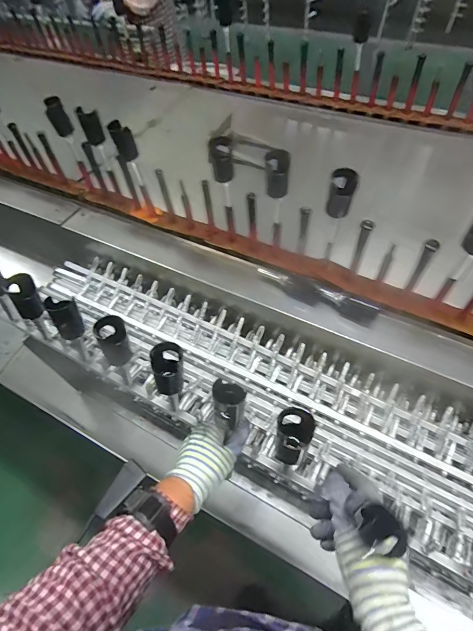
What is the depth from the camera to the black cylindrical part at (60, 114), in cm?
80.3
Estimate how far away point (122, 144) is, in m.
0.72
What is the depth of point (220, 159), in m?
0.64
